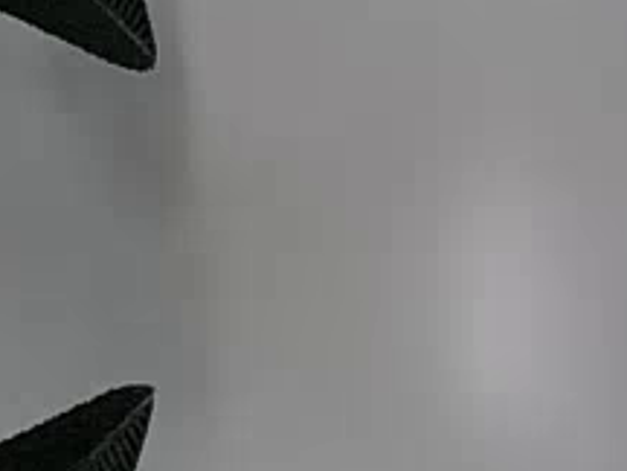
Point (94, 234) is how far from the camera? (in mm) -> 220mm
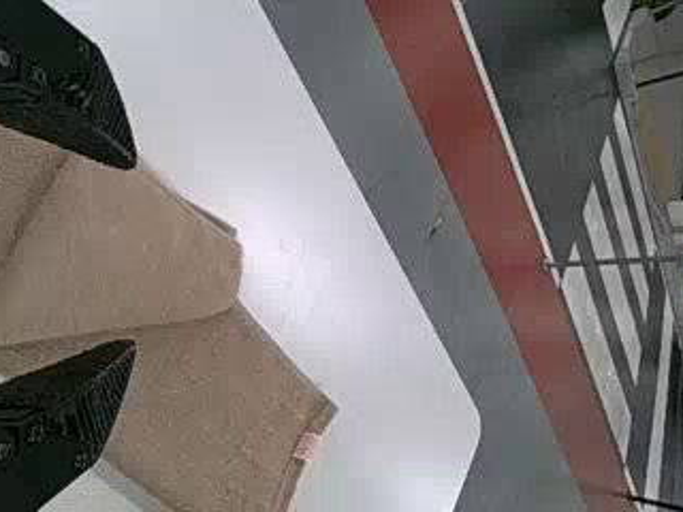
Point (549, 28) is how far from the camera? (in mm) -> 3847mm
